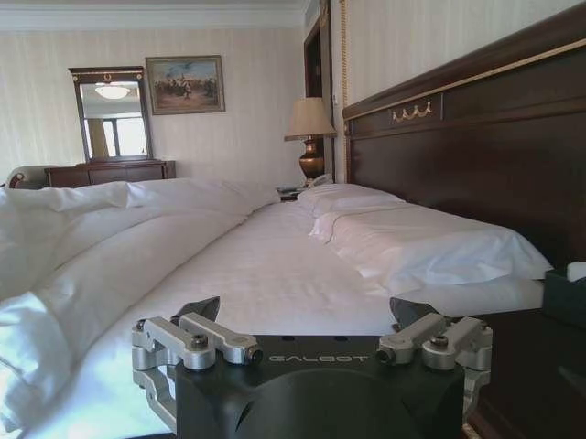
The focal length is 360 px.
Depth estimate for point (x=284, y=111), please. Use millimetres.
4061
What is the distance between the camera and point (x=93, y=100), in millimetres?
3764
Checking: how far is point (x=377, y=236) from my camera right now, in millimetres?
951
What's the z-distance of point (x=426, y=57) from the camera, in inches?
57.7
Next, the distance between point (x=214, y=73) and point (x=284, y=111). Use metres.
0.853
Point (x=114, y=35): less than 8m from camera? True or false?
true
